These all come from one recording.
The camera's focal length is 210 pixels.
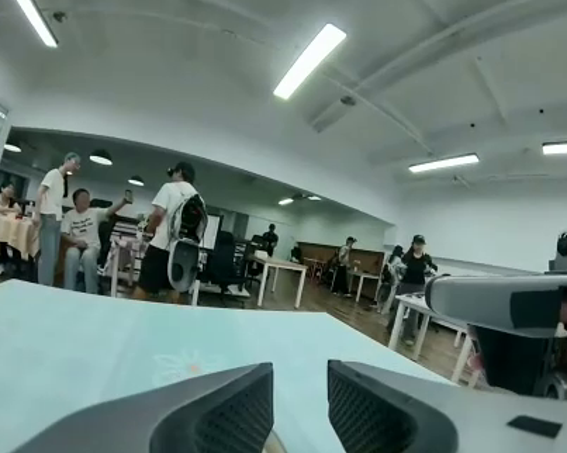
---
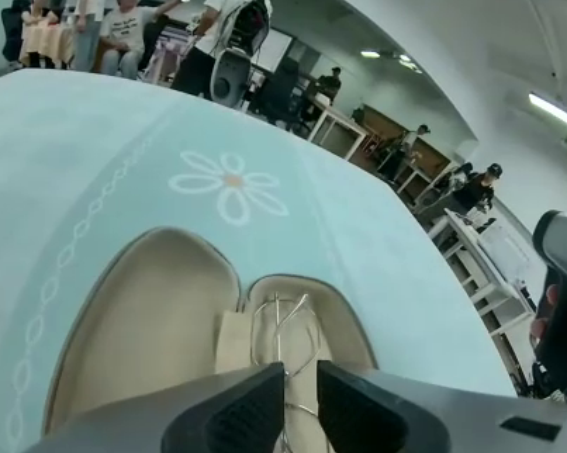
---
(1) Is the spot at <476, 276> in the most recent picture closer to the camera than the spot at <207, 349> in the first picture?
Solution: Nope
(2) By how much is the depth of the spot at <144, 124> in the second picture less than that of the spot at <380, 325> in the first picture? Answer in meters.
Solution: 2.84 m
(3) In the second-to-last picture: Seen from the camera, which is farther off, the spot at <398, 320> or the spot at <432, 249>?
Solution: The spot at <432, 249>
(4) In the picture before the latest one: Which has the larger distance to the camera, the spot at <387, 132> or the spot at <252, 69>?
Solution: The spot at <387, 132>
